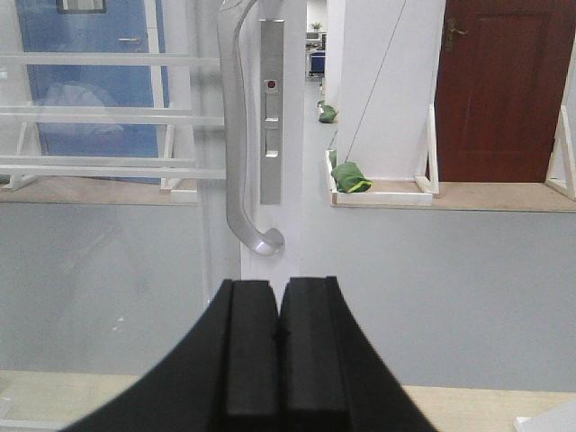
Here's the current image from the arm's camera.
Q: Which is further into the scene, point [132, 134] or point [436, 357]?
A: Point [436, 357].
Q: What distance is the grey pull handle at [237, 134] from the camera at? Write numbers in words.
A: Forty-seven centimetres.
Q: quick q: point [249, 349] under 20 centimetres from the cam? Write 1 for yes and 0 for no.
A: 1
Q: Estimate the real-world distance between point [538, 365] and the grey pull handle at [237, 134]. Write numbers in words.
A: One hundred forty-nine centimetres.
Q: Camera-to-point [411, 356] range? Write numbers in words.
A: One hundred fifty-one centimetres.
Q: please estimate depth for point [538, 365]
Write numbers in words.
A: One hundred forty-seven centimetres.
